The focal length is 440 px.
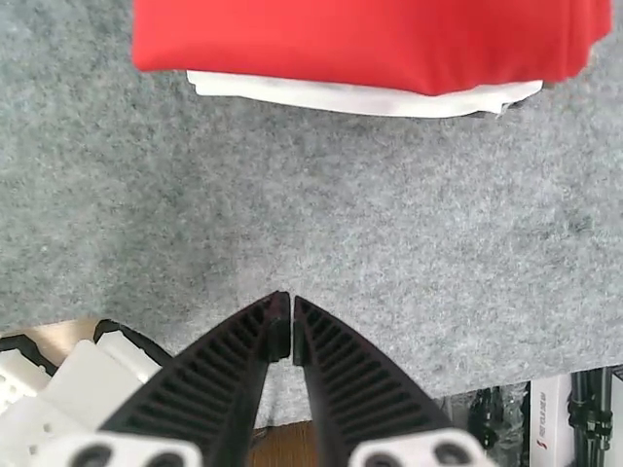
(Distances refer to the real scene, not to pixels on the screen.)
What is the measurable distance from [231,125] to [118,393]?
140mm

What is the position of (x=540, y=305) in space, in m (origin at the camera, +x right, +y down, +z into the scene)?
(0.130, 0.042, 0.261)

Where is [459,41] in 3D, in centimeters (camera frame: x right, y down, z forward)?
(4.2, -5.8, 13.3)

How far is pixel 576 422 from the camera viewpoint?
100.2cm

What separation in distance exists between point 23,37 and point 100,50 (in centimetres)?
3.3

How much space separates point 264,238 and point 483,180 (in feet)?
0.39

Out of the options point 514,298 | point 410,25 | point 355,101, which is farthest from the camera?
point 514,298

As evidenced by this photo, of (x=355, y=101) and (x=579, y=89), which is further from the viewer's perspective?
(x=579, y=89)

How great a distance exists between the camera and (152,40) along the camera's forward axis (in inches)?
5.37

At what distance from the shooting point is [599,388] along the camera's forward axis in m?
0.96

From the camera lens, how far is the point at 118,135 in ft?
0.68

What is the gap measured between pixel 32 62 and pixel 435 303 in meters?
0.23

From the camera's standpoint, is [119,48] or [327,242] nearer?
[119,48]

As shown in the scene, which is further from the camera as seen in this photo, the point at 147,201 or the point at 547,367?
the point at 547,367

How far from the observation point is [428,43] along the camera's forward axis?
0.14 metres

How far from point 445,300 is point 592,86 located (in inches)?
5.25

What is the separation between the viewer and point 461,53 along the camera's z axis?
136 mm

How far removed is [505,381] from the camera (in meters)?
0.28

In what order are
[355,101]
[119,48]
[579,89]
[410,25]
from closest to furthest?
[410,25] < [355,101] < [119,48] < [579,89]

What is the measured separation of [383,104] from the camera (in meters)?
0.17

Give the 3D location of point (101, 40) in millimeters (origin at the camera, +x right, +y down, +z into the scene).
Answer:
(-96, -85, 193)

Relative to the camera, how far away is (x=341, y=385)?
9.4 cm

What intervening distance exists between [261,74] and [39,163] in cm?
13.1
